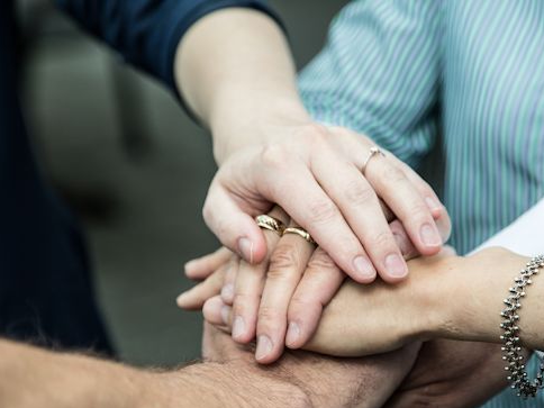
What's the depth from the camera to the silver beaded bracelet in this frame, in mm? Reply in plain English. The silver beaded bracelet lies at roughly 713 mm from the camera.
